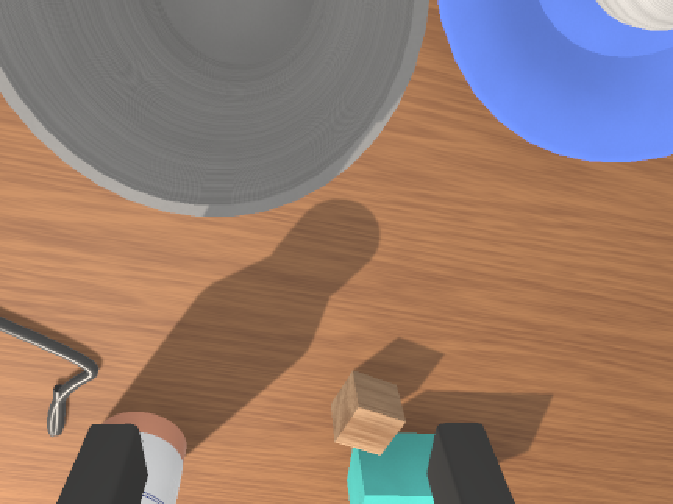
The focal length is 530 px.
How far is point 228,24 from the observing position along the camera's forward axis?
20.5 centimetres

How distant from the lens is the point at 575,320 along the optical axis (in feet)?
0.963

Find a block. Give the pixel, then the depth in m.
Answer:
(367, 414), 0.276 m

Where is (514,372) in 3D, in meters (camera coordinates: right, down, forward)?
(0.102, 0.070, 0.308)

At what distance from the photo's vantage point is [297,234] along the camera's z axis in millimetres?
254

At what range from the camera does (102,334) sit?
27.2 centimetres

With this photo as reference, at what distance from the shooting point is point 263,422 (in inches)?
12.28

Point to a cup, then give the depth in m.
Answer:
[197, 42], 0.207 m

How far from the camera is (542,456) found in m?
0.347

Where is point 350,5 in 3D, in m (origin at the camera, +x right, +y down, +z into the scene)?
(0.004, -0.069, 0.156)

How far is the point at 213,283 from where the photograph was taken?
263mm

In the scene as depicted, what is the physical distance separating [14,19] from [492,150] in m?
0.188

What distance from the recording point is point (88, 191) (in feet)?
0.769
